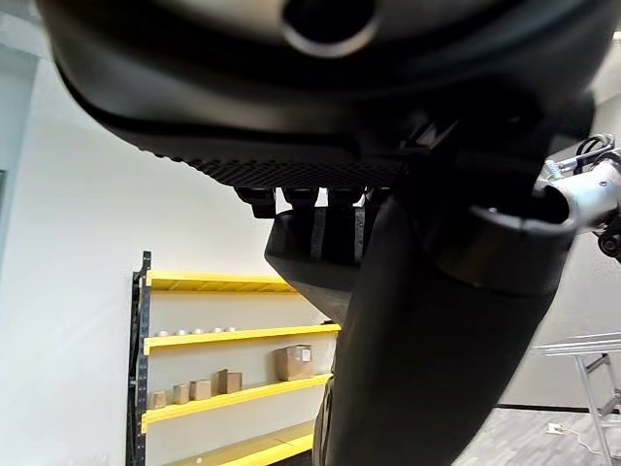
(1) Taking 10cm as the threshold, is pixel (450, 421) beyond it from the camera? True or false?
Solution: False
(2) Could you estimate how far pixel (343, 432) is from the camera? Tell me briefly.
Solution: 7.6cm, roughly.
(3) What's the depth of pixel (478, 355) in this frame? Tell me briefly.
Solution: About 6.1cm from the camera.
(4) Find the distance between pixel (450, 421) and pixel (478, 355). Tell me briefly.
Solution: approx 1.8cm
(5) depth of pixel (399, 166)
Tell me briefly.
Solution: 6.4cm from the camera.
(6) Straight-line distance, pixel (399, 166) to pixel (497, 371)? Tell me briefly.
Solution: It comes to 4.8cm.
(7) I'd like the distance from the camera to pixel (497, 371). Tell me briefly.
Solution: It's about 6.2cm away.
